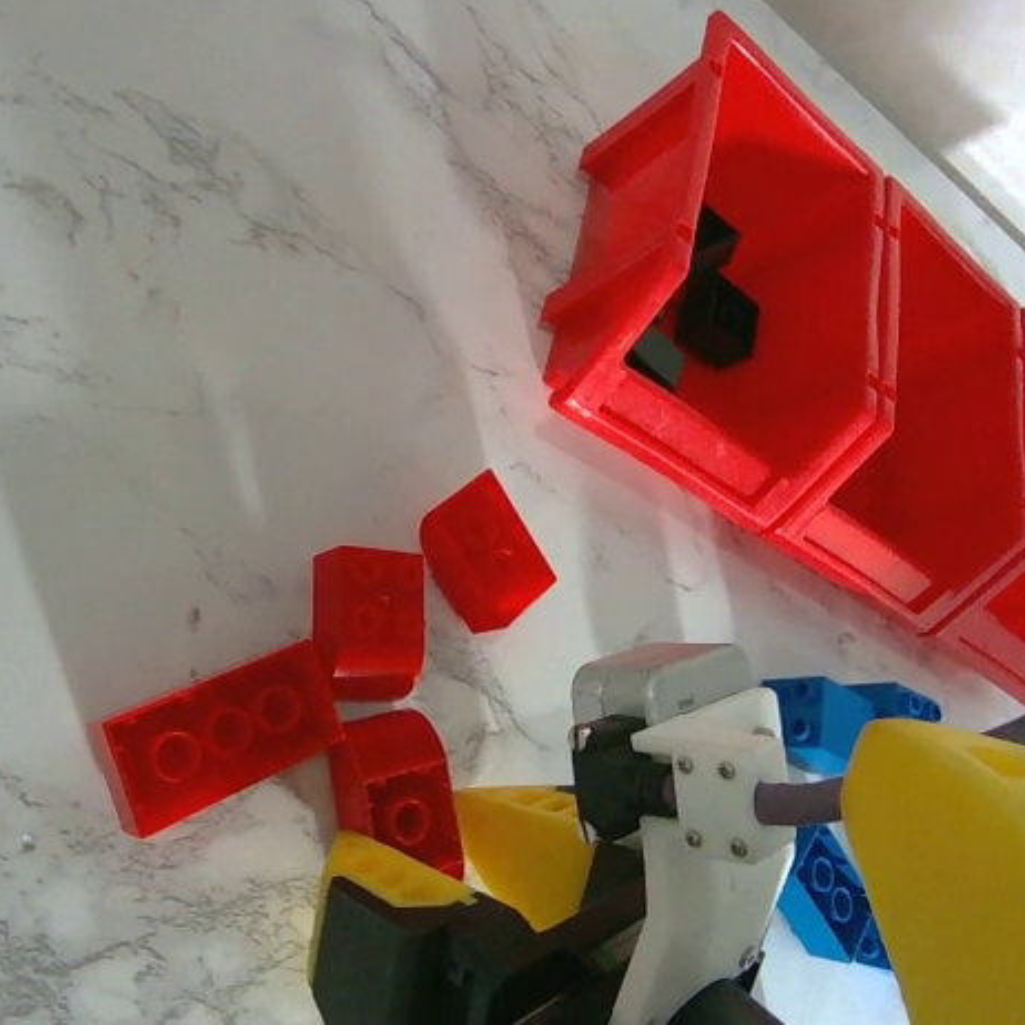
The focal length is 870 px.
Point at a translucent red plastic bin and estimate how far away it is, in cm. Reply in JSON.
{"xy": [762, 435], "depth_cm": 38.9}
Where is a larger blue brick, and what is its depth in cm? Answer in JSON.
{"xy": [826, 715], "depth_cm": 36.1}
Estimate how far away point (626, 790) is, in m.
0.182
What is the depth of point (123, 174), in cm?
28.6
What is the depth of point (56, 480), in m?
0.252
